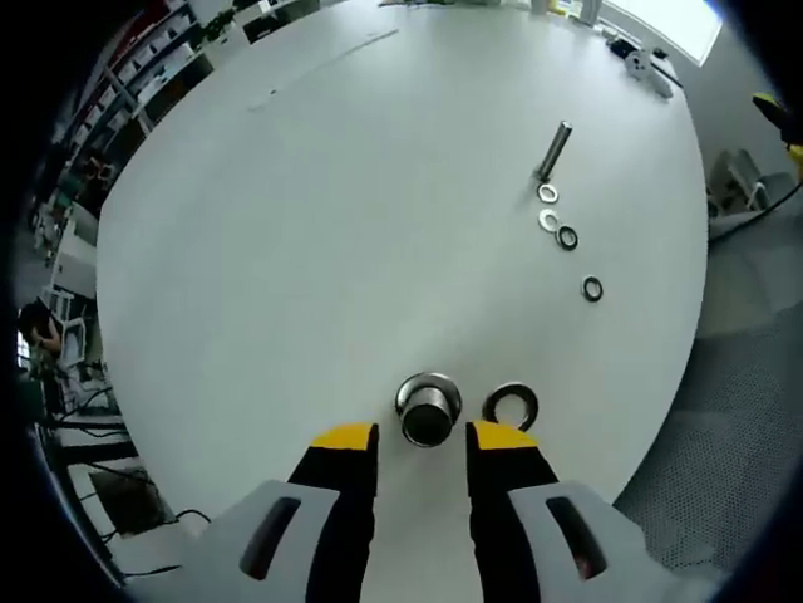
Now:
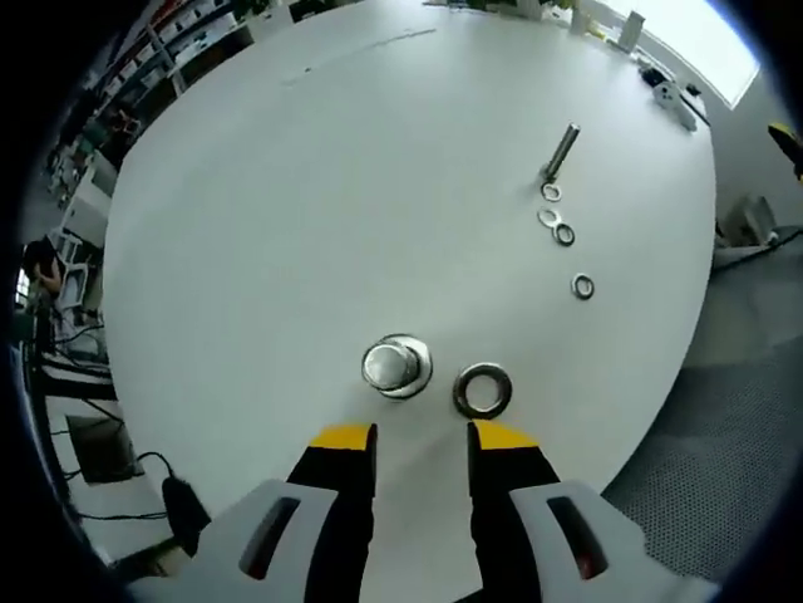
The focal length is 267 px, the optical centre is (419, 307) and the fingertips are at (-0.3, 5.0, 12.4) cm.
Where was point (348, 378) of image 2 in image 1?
[361, 399]
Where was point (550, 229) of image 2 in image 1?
[552, 233]
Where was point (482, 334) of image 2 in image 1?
[495, 349]
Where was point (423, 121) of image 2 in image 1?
[401, 131]
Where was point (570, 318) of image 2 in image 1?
[581, 323]
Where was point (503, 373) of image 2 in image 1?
[529, 390]
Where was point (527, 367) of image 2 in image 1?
[546, 377]
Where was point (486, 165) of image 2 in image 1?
[475, 173]
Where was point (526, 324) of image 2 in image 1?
[541, 337]
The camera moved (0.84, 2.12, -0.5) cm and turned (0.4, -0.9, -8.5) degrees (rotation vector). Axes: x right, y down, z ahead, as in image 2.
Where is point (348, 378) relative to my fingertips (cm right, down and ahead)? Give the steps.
Same point in image 1: (361, 399)
Lens distortion: too large to triangulate
Estimated depth ~ 15.6 cm
Right of the camera ~ -4.4 cm
Down from the camera ~ 4.4 cm
Offset = (right, down, depth) - fingertips = (-4.4, 4.4, 15.6) - (-0.3, 5.0, 12.4) = (-4.1, -0.6, 3.2) cm
Between the fingers? no
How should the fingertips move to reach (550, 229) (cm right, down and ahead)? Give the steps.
Same point in image 1: (552, 233)
Lens distortion: too large to triangulate
Estimated depth ~ 17.6 cm
Right of the camera ~ 9.8 cm
Down from the camera ~ -5.8 cm
Offset = (right, down, depth) - fingertips = (9.8, -5.8, 17.6) - (-0.3, 5.0, 12.4) = (10.1, -10.8, 5.2) cm
Between the fingers? no
